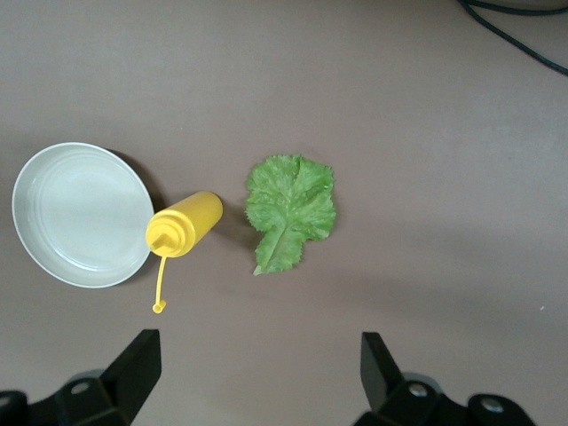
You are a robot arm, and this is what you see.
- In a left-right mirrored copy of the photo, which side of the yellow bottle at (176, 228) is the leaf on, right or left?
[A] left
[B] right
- A
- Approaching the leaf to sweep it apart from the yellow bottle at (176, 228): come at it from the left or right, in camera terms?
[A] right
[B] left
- B
